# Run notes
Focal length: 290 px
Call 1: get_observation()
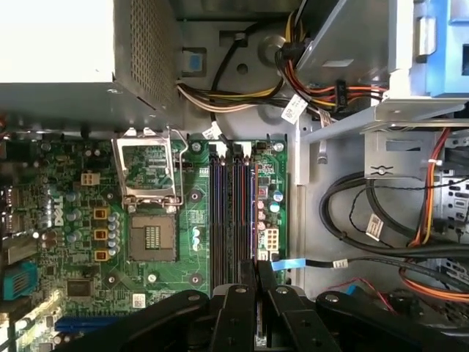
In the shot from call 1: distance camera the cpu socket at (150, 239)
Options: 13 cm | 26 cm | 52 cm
26 cm
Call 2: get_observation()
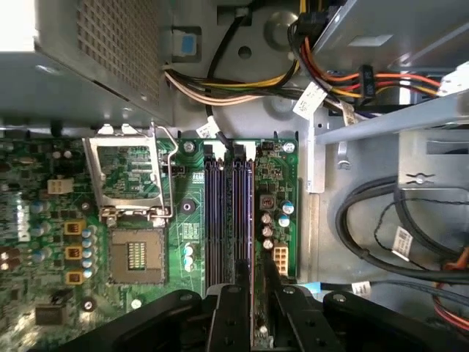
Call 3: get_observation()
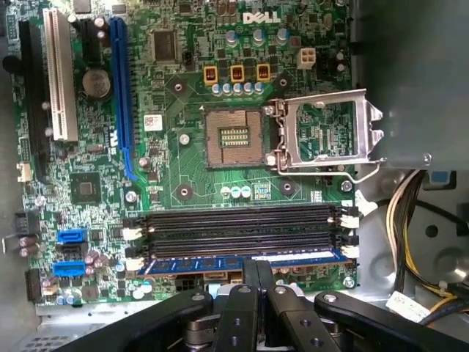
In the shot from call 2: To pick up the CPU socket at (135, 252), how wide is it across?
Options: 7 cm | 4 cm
4 cm
